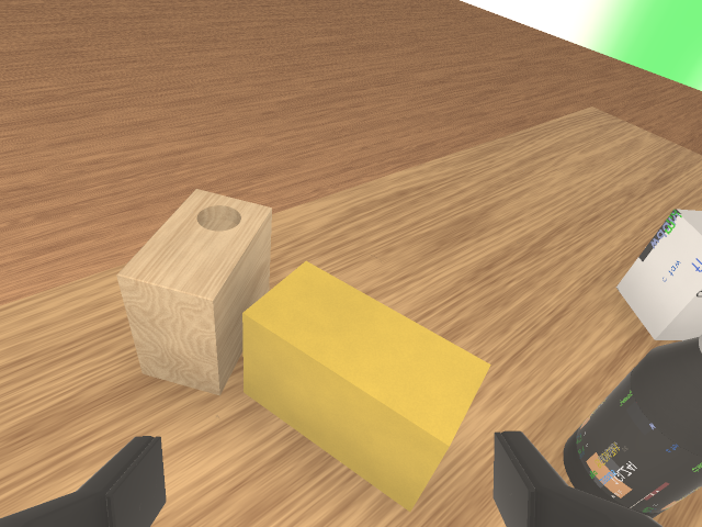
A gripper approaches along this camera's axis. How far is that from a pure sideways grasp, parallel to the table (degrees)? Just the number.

41

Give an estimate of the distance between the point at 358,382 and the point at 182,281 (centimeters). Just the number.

8.5

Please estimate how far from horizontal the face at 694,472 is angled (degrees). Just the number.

90

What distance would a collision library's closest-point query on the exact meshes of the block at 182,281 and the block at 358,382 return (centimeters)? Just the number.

1.1

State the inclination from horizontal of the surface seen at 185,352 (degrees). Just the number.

90

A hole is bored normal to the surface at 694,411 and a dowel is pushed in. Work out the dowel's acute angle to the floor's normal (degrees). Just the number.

63

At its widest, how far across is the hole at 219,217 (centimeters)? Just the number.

2.1

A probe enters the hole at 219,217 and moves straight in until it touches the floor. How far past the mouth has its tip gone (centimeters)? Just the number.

0.9

